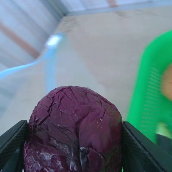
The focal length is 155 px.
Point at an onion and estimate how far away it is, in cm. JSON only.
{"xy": [73, 129], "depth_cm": 7.7}
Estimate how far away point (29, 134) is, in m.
0.083
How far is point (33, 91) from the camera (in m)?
0.597
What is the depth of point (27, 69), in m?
0.747
